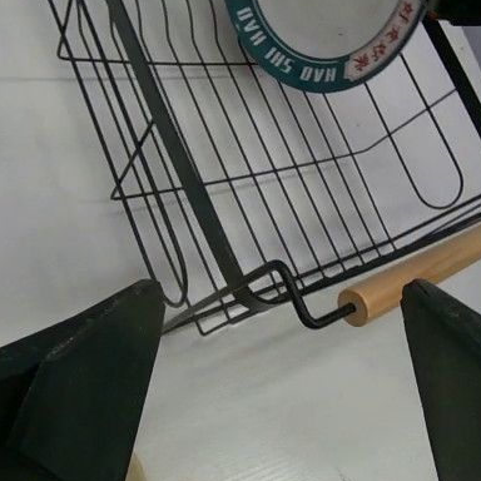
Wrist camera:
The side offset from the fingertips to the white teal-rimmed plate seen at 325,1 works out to 27 mm to the right.
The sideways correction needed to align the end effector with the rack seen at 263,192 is 29 mm to the left.
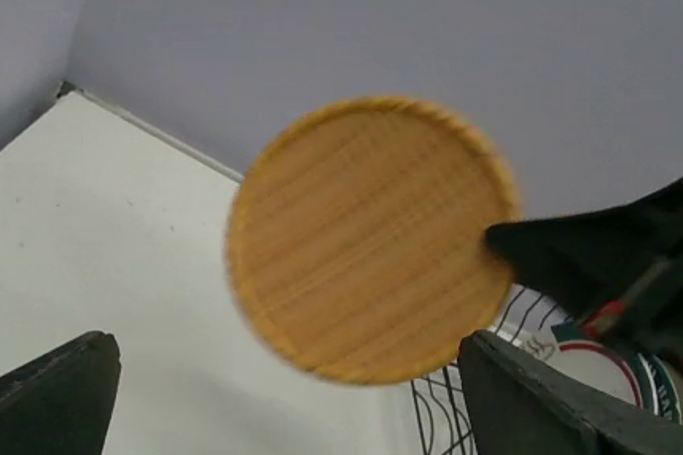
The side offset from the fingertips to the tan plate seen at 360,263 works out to 34 mm to the right.
